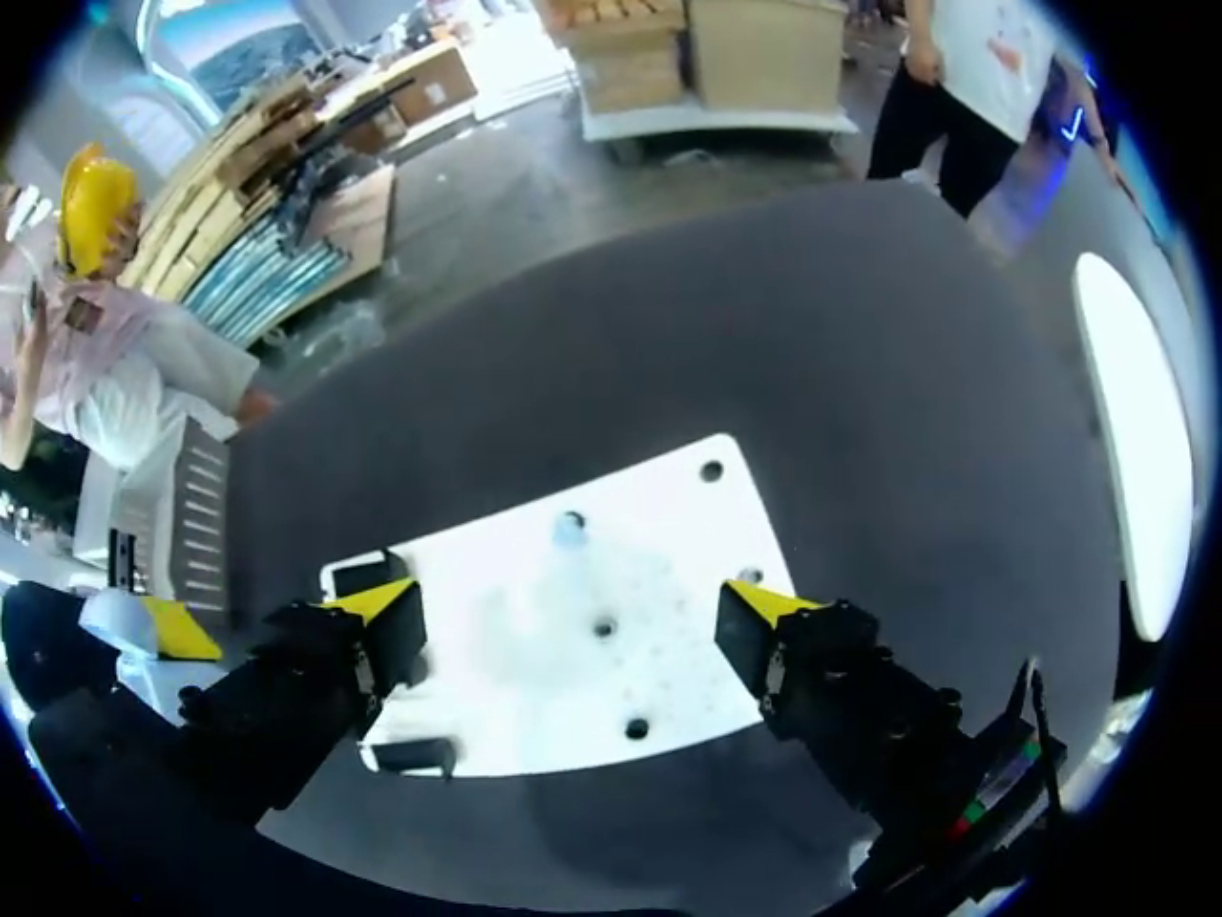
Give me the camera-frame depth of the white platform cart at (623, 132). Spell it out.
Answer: one hundred seventeen centimetres
